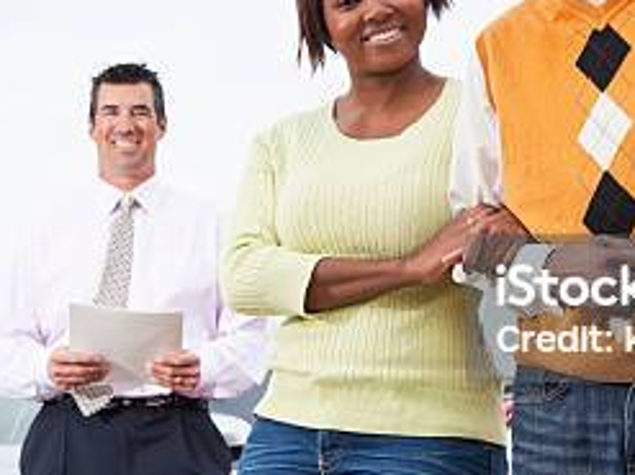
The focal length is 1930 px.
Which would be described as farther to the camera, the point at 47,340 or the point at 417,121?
the point at 47,340

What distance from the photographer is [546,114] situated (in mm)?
2595

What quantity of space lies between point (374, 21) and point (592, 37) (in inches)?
32.6

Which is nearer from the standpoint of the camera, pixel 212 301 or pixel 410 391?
pixel 410 391

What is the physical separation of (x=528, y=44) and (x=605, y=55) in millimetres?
158

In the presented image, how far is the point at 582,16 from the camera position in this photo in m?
2.65

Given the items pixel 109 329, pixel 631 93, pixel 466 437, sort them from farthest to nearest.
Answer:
pixel 109 329
pixel 466 437
pixel 631 93

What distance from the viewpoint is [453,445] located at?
10.5 feet

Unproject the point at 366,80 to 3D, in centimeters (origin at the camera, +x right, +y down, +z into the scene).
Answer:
(9, -28, 345)

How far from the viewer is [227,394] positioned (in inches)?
181

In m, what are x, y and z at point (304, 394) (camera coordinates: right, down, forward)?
(-0.02, 0.26, 3.28)

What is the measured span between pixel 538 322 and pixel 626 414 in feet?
0.63

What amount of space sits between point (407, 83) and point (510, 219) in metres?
0.84

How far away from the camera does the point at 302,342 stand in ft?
10.9

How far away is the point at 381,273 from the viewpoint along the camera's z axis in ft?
10.5

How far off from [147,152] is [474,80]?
7.35 feet

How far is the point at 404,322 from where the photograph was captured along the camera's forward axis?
3.25 m

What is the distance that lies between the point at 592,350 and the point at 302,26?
1.21 m

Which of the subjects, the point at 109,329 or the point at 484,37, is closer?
the point at 484,37

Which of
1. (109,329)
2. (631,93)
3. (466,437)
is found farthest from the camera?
(109,329)

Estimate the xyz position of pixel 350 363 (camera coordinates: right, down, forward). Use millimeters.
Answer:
(56, 211, 3250)

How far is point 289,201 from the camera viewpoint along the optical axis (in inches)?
135

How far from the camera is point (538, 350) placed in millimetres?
2589
